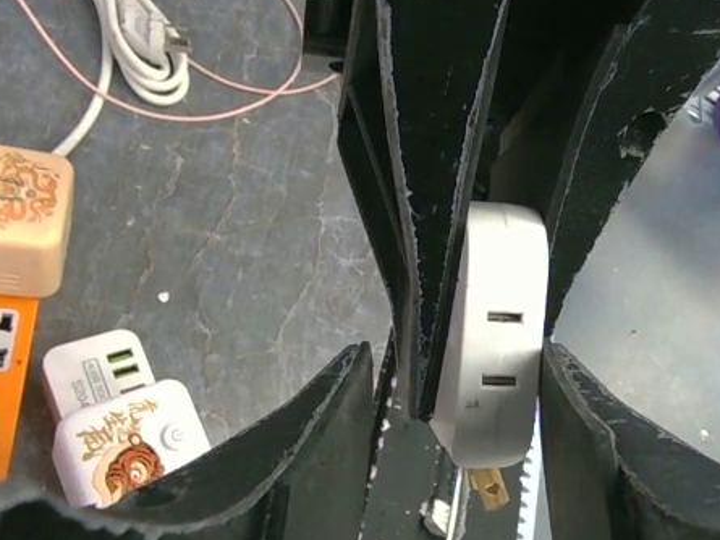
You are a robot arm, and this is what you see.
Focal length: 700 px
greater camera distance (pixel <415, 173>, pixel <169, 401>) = pixel <169, 401>
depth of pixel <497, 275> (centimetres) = 13.4
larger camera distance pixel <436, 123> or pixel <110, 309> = pixel <110, 309>
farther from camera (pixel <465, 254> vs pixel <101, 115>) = pixel <101, 115>
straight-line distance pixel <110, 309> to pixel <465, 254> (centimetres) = 35.3
